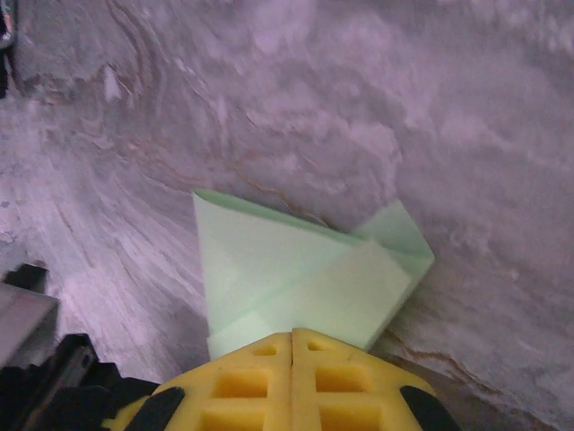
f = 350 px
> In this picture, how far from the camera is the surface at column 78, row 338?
About 16.9 cm.
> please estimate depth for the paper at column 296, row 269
About 9.2 cm.
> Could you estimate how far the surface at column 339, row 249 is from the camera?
About 8.5 cm.
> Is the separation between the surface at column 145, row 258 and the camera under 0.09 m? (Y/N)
N.
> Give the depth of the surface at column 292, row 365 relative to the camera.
About 7.2 cm.
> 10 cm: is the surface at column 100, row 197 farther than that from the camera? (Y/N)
Y.
